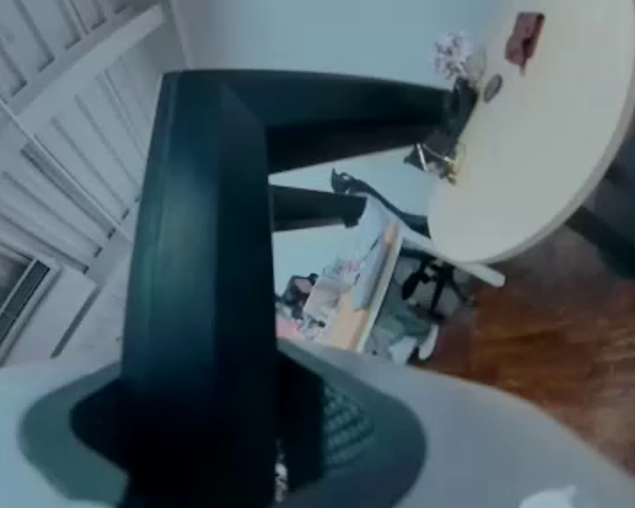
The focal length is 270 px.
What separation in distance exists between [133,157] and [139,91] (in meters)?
0.635

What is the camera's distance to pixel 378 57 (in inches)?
55.83

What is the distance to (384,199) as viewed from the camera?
5.814 feet

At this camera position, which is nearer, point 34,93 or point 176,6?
point 34,93

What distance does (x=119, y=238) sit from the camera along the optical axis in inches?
84.26

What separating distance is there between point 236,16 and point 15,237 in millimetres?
2220

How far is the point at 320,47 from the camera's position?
1437 mm

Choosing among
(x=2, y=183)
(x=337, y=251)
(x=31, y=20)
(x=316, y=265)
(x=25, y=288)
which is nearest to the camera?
(x=31, y=20)

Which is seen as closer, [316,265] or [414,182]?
[414,182]

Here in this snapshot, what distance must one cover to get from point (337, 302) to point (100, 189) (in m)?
2.150

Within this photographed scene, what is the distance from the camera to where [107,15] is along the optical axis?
98.5 centimetres

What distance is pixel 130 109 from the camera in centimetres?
165.7

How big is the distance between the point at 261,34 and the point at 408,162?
51.13 inches

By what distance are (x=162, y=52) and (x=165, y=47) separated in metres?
0.085

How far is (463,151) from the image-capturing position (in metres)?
0.873

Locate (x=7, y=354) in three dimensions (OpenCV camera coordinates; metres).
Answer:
(-2.087, 0.865, 1.055)

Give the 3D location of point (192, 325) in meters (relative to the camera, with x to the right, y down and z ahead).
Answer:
(-0.034, 0.022, 0.070)

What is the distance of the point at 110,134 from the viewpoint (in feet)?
5.189

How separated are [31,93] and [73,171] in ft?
2.519

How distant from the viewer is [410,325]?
1.903 meters

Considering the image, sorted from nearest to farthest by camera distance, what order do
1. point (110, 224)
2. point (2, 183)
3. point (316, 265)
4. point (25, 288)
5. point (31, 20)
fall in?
point (31, 20), point (2, 183), point (25, 288), point (110, 224), point (316, 265)

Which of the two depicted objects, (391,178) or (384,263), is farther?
(391,178)

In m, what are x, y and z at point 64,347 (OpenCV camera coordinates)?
(-2.182, 0.976, 1.692)
